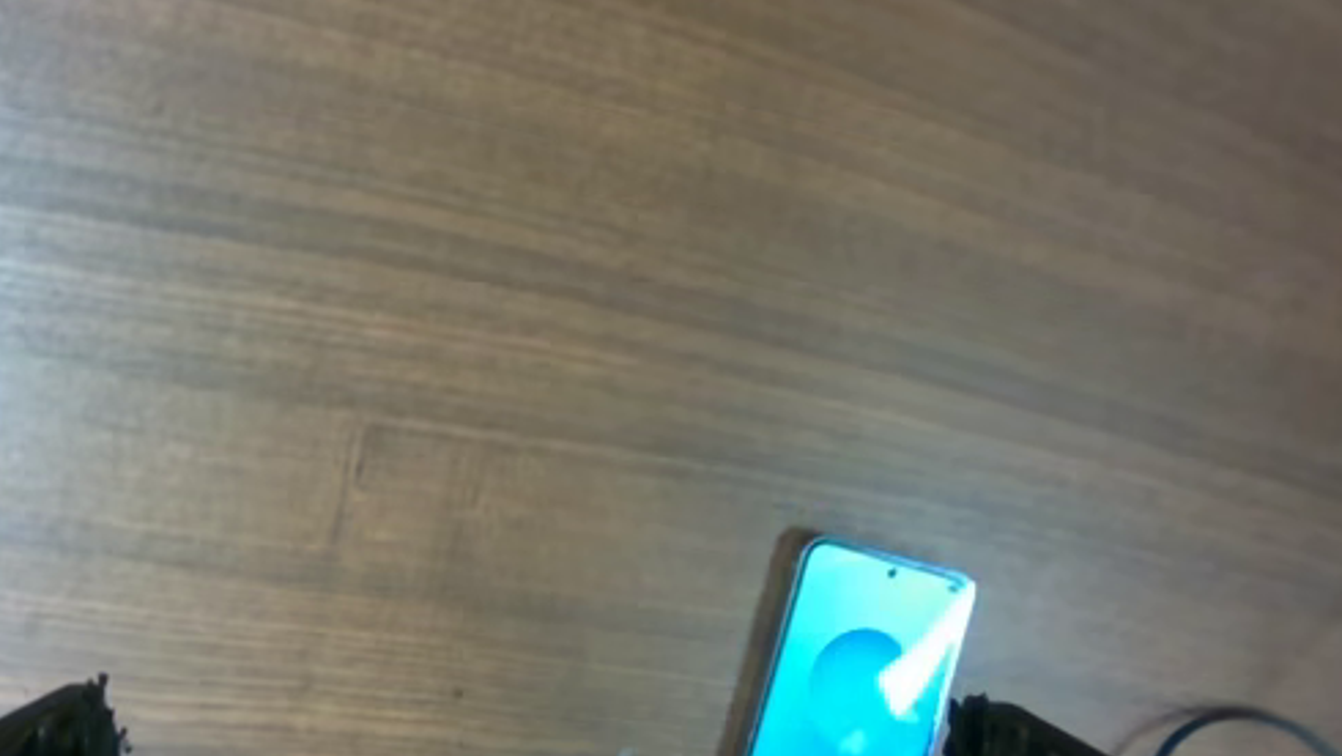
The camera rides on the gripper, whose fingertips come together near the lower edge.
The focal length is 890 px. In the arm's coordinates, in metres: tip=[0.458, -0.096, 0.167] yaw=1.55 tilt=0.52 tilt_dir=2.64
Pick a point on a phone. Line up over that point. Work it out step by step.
Phone: pixel (864, 656)
Where the gripper would land: (397, 535)
Error right in the image ≈ 0.159 m
Error up in the image ≈ -0.044 m
Image right, in the arm's axes = (cos(yaw), sin(yaw)) = (cos(1.55), sin(1.55)) = (0.021, 1.000)
Image up, in the arm's axes = (-sin(yaw), cos(yaw)) = (-1.000, 0.021)
Move = error right × image right + error up × image up = 0.159 × (0.021, 1.000) + (-0.044) × (-1.000, 0.021) = (0.047, 0.158) m
Target = tip + move = (0.458, -0.096) + (0.047, 0.158) = (0.505, 0.062) m
Length of the move = √(0.047² + 0.158²) = 0.165 m
Already lined up (within 0.02 m)? 0.165 ≥ 0.02, so no
